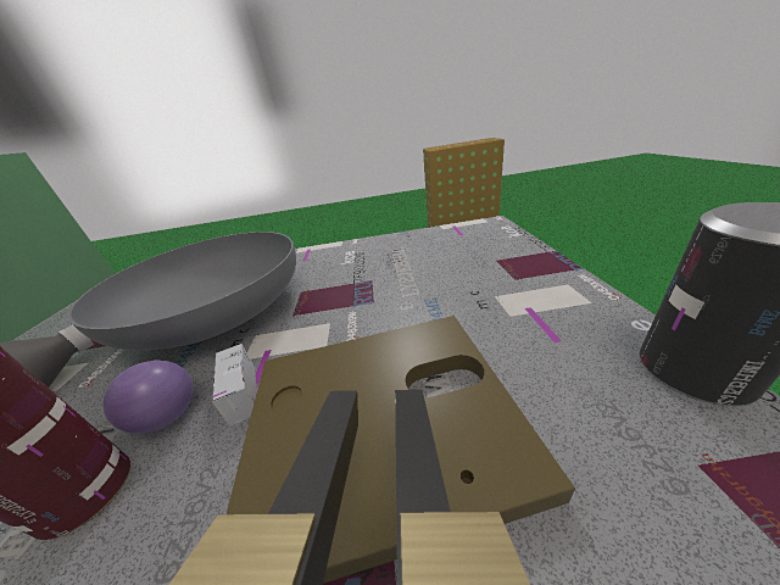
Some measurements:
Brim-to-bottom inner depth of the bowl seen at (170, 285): 67 millimeters
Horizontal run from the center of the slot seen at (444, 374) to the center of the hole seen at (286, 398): 128 millimeters
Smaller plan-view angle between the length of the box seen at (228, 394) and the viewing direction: 22 degrees
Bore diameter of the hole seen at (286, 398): 25 millimeters
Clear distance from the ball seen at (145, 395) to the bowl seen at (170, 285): 28 millimeters
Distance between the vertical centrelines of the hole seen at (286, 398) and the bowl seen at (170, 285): 234 millimeters
